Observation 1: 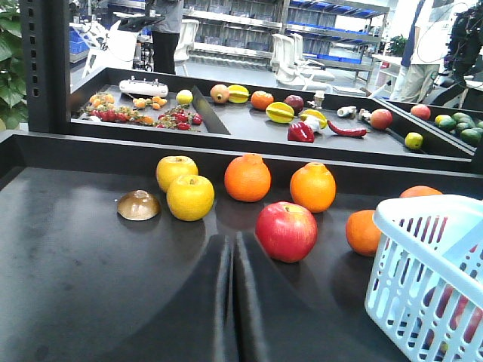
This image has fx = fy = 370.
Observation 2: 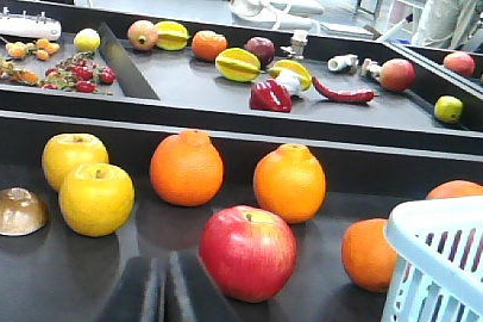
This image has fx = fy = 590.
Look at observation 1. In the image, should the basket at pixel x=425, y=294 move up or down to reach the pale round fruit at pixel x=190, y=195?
Up.
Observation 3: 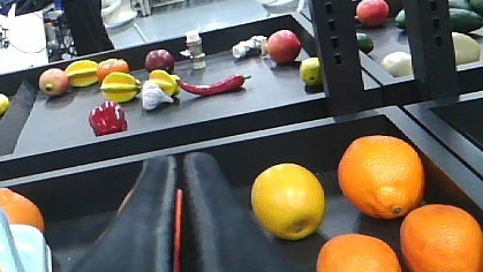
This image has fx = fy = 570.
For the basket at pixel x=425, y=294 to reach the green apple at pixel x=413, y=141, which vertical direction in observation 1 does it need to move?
Up.
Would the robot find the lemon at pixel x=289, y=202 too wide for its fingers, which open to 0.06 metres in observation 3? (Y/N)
Y.
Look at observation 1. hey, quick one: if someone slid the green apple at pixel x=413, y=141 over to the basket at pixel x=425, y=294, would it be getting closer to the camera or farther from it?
Closer.
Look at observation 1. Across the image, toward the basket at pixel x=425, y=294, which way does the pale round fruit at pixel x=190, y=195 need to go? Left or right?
Right.
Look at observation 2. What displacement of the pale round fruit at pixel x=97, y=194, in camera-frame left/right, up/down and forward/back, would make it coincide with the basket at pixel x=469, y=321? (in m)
0.291 metres to the right, 0.067 metres down and 0.256 metres back.
